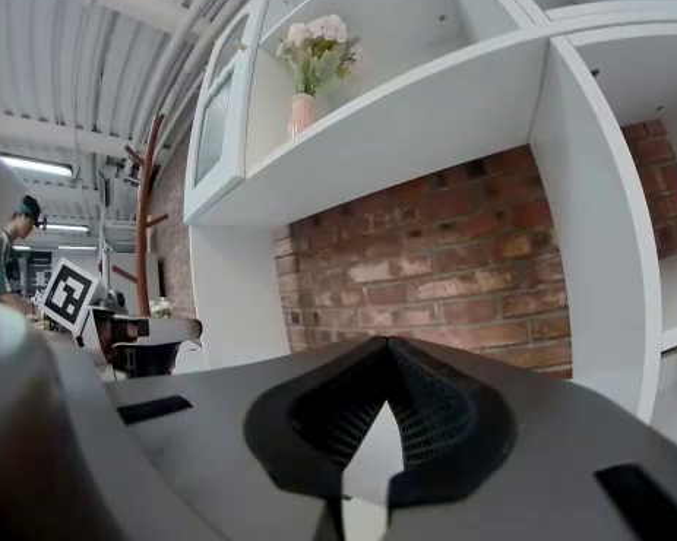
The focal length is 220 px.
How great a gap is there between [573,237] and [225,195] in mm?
538

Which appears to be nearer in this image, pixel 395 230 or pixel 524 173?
pixel 524 173

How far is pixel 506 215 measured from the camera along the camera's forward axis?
342 millimetres

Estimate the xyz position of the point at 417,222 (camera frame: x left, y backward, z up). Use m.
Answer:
(-0.176, -0.465, 0.105)

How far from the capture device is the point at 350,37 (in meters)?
0.27

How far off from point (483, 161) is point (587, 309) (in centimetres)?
33.8

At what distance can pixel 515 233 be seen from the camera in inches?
13.24

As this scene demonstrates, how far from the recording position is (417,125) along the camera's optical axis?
216 mm

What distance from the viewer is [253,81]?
1.058 feet

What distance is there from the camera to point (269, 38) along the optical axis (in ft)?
1.00

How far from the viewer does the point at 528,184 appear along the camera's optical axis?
304 mm

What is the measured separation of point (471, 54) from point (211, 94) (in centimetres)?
61.7

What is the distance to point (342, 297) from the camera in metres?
0.62

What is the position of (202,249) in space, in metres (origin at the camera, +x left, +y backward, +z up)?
(0.339, -0.529, 0.043)

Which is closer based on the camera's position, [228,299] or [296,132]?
[296,132]

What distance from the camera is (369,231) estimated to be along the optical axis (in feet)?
1.80

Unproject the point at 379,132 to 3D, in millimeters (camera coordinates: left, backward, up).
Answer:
(-44, -230, 166)

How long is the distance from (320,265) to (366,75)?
0.53 m

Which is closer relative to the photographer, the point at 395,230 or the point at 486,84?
the point at 486,84

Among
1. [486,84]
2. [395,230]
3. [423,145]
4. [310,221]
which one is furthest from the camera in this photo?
[310,221]

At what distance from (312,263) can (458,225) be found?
43.9cm

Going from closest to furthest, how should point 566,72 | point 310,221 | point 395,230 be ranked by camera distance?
1. point 566,72
2. point 395,230
3. point 310,221

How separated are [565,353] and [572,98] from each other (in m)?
0.46
